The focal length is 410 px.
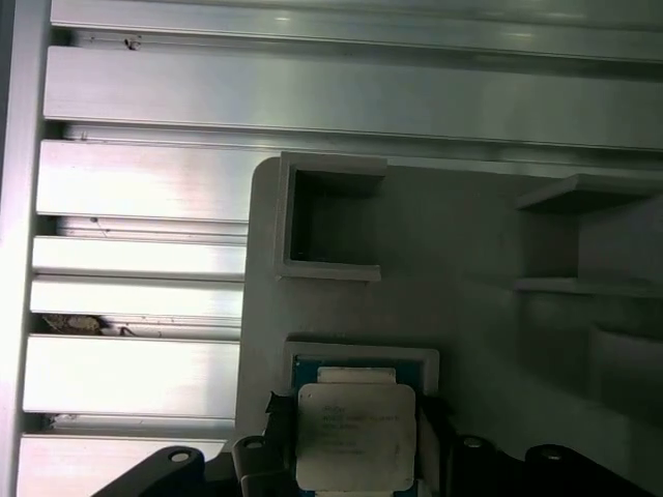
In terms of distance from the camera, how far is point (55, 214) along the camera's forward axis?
0.167m

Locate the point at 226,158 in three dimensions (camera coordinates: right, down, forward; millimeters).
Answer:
(-43, -39, 169)

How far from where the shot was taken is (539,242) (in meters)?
0.166

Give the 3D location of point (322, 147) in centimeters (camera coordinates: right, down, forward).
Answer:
(-0.3, -4.5, 17.3)

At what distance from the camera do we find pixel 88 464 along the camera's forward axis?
163 mm

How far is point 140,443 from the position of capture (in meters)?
0.164

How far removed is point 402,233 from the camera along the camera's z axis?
165 mm

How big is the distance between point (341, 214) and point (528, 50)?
11.1cm

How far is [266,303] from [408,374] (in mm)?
61

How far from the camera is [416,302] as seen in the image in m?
0.164

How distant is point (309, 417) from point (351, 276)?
0.189ft

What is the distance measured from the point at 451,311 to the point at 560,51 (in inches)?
4.88

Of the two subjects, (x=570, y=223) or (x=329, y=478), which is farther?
(x=570, y=223)

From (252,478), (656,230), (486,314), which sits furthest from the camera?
(486,314)

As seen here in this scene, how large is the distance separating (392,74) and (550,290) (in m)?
0.109

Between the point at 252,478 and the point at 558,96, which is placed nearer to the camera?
the point at 252,478

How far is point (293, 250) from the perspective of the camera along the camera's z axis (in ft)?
0.440

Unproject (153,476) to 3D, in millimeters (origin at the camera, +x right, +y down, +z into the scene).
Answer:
(-40, 50, 92)

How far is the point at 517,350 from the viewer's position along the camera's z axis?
16.5cm

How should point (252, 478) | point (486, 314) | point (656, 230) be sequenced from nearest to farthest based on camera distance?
point (252, 478)
point (656, 230)
point (486, 314)

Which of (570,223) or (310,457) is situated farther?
(570,223)

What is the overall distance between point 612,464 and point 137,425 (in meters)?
0.194

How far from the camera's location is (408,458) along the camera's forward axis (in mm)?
148
